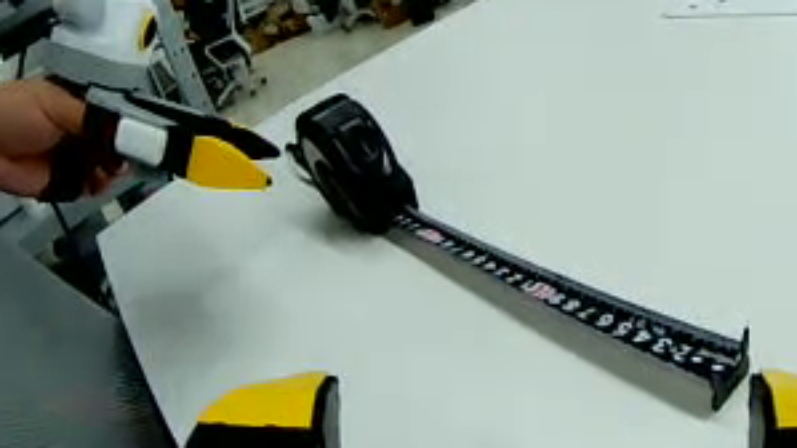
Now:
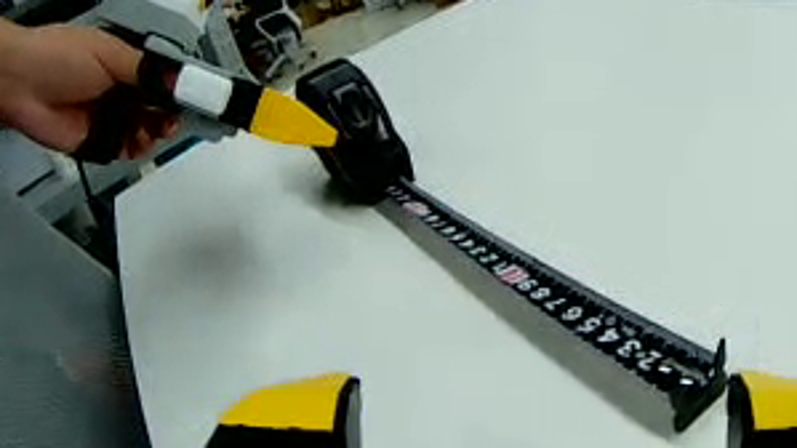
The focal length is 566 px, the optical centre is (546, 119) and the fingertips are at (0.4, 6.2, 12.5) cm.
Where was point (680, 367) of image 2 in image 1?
[711, 355]
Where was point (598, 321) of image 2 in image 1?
[630, 324]
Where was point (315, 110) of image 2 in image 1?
[312, 147]
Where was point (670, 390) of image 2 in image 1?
[706, 375]
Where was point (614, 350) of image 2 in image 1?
[649, 348]
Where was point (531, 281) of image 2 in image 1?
[560, 295]
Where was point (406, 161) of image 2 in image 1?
[410, 190]
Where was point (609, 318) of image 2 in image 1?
[639, 321]
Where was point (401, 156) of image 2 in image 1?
[406, 185]
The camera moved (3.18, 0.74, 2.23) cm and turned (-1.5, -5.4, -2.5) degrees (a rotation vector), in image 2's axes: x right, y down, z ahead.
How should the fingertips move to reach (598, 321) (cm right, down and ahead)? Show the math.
Same point in image 1: (630, 324)
Lens distortion: small
Without the rotation = (630, 324) rotated by (1.5, 5.4, 2.5) degrees = (676, 316)
Shift in x = 676 − 598 = 78 px
Pixels from centre = 676 − 546 = 130 px
Depth = (focal length × move right − pixels from centre × move ahead) / shift = (566 × 3.18 − 130 × 2.23) / 78 = (1799.88 − 289.9) / 78 = 1509.98 / 78 = 19.4 cm
Right of the camera ≈ 1.9 cm
Down from the camera ≈ 7.2 cm
From the fingertips = (right, down, depth) − fingertips = (1.9, 7.2, 19.4) − (0.4, 6.2, 12.5) = (1.5, 1.0, 6.9) cm
Between the fingers? no
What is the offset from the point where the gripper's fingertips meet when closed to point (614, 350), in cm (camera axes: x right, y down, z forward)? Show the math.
Same point in image 1: (649, 348)
Lens distortion: large, but it has little effect on this depth
Without the rotation = (649, 348) rotated by (1.5, 5.4, 2.5) degrees = (694, 341)
Shift in x = 694 − 614 = 80 px
Pixels from centre = 694 − 546 = 148 px
Depth = (focal length × move right − pixels from centre × move ahead) / shift = (566 × 3.18 − 148 × 2.23) / 80 = (1799.88 − 330.04) / 80 = 1469.84 / 80 = 18.4 cm
Right of the camera ≈ 2.4 cm
Down from the camera ≈ 8.0 cm
From the fingertips = (right, down, depth) − fingertips = (2.4, 8.0, 18.4) − (0.4, 6.2, 12.5) = (2.0, 1.8, 5.9) cm
Between the fingers? no
